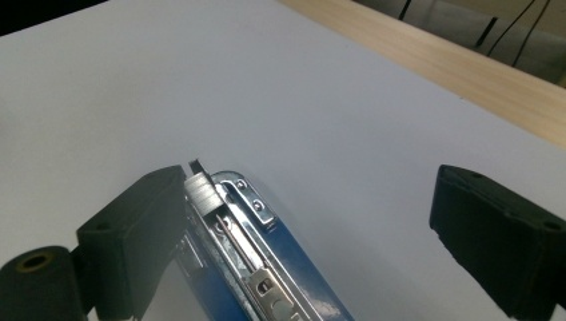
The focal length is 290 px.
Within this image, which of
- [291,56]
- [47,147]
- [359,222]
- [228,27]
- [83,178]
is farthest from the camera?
[228,27]

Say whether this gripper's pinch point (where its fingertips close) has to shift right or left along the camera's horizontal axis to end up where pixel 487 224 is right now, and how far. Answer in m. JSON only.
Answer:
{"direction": "right", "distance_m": 0.043}

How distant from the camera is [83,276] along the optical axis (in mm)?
61

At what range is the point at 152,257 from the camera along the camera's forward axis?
7.2 cm

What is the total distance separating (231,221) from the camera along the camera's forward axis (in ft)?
0.459

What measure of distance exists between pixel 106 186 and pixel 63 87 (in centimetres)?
13.6

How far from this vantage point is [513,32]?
1040 millimetres

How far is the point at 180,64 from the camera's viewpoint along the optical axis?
27.3cm

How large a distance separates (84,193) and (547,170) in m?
0.299

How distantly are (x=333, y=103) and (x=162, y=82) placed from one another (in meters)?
0.152

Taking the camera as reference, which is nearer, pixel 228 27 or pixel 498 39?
pixel 228 27

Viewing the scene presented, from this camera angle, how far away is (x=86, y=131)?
0.226 metres

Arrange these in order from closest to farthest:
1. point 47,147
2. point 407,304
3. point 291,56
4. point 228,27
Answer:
point 407,304, point 47,147, point 291,56, point 228,27

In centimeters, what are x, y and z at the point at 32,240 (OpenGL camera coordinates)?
(-15.0, -4.8, -17.3)

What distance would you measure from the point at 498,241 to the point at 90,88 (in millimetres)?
307

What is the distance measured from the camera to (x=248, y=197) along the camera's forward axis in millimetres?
163

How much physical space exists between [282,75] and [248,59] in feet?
0.135

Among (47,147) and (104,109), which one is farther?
(104,109)

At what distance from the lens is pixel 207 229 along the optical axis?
13.9 centimetres

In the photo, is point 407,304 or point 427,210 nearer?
point 407,304

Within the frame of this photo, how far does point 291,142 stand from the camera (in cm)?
20.8

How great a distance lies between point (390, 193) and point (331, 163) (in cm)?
4.1

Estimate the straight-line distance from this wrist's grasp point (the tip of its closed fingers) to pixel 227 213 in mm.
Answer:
50

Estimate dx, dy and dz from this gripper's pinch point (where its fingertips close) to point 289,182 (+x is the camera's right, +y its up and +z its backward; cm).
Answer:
(-0.5, -0.8, -7.5)

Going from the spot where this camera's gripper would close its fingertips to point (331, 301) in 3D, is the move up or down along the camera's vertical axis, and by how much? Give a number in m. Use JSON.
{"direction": "down", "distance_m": 0.059}

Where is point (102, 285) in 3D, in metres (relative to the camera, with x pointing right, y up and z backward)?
(-0.038, -0.027, -0.061)

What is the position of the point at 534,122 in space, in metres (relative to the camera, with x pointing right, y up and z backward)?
(0.207, 0.031, -0.236)
